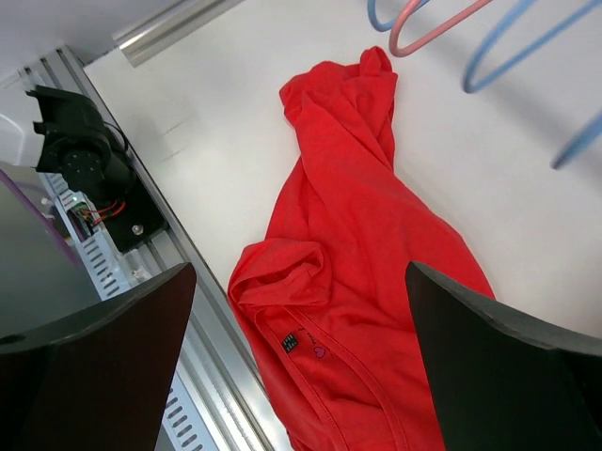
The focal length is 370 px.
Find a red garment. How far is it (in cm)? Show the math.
Location: (318, 296)
Edges: (237, 320), (449, 226)
Apparent span = √((449 - 237)² + (320 - 226)²) = 232 px
True span ≈ 25.3 cm
Depth = focal length × true span / apparent span = 370 × 25.3 / 232 = 40.3 cm
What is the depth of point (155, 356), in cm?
11.3
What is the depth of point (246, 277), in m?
0.41
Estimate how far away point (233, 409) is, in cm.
38.9
